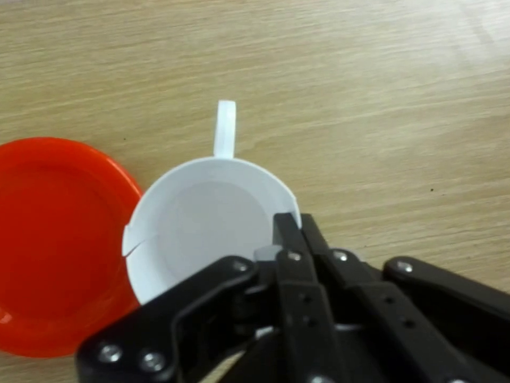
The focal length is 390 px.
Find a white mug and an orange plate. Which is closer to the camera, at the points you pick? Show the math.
White mug: at (201, 219), depth ≈ 18.4 cm
Orange plate: at (38, 204), depth ≈ 24.8 cm
Depths: 18.4 < 24.8
Closer to the camera: white mug
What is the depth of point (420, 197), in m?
0.274
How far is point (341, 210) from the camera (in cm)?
26.9
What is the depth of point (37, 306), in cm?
24.7
